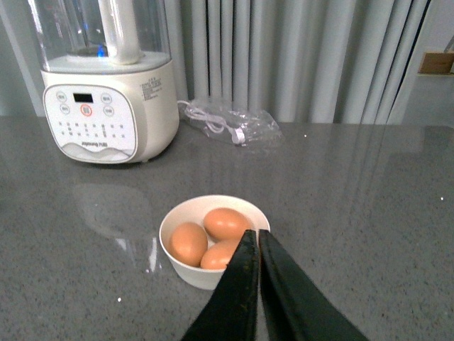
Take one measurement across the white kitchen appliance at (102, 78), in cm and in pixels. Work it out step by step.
Physical size: about 20.2 cm
Endpoints: (45, 86), (172, 69)
Apparent size = sqrt((172 - 45)^2 + (86 - 69)^2) = 128 px
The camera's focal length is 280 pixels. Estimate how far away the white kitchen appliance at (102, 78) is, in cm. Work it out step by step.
Distance = focal length * physical size / apparent size = 280 * 20.2 / 128 = 44.2 cm
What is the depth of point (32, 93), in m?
0.701
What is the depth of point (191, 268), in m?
0.260
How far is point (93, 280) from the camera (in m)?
0.300
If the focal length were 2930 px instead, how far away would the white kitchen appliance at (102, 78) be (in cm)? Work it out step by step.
Distance = focal length * physical size / apparent size = 2930 * 20.2 / 128 = 462.4 cm
